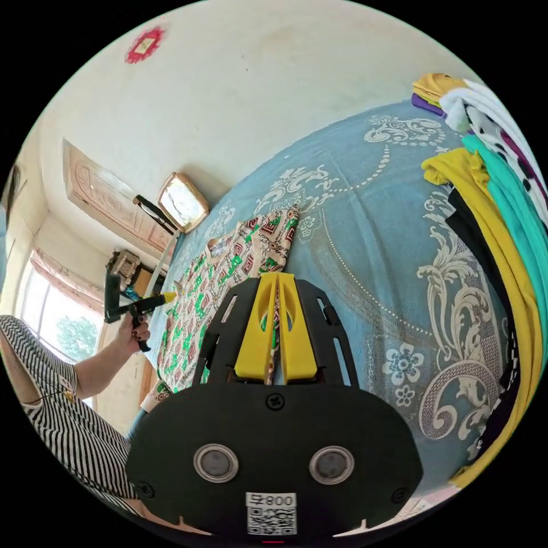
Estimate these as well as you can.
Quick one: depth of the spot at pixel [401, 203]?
6.4 inches
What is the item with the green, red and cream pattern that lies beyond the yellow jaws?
A patterned garment
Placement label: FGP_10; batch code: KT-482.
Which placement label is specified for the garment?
FGP_10
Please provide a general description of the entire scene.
A fisheye view from a black gripper with yellow jaws shows a bed covered with a blue sheet bearing white floral and scroll designs. A patterned garment lies on the bed, and several colourful garments are lined up along the right side. At the left, a person in black and white stripes holds a second black gripper with a yellow tip, near a bright window.
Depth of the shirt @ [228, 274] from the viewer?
14.9 inches
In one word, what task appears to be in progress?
Folding
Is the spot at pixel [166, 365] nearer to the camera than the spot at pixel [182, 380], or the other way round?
the spot at pixel [182, 380]
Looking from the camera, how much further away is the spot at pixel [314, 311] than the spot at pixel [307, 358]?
0.8 inches
